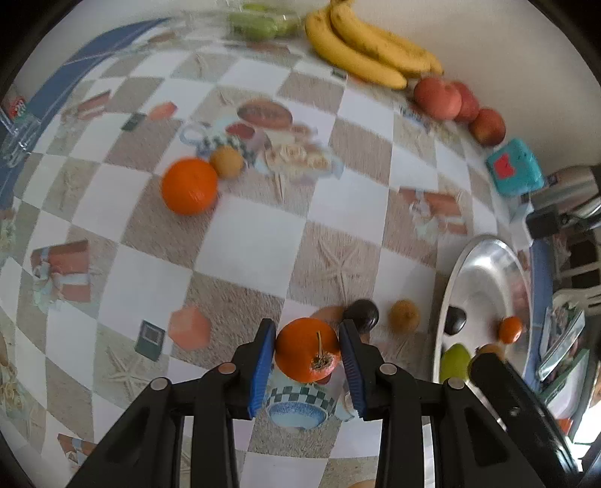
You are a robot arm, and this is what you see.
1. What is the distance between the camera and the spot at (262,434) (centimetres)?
13.2 cm
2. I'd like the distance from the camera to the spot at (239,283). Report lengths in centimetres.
15.1 cm
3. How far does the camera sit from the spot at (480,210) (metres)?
0.237 m
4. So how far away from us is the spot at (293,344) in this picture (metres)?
0.111 m
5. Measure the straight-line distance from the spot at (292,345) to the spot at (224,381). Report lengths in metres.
0.045 m
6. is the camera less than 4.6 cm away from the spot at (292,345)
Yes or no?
no
